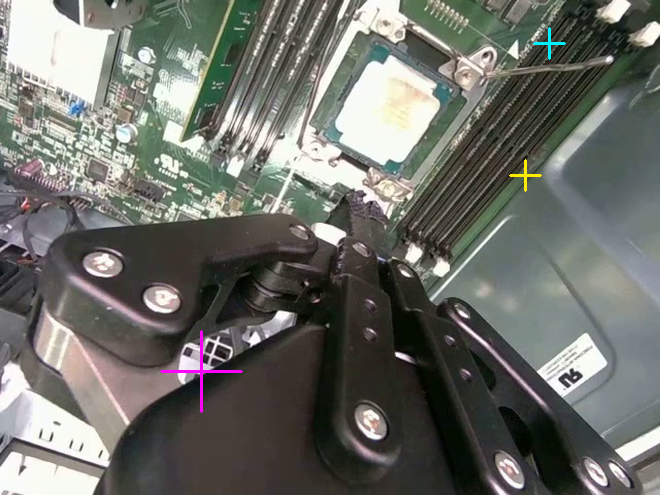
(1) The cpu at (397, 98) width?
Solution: About 4.3cm, judging by the image.
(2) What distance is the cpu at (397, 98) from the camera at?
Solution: I'd say 20.4cm.
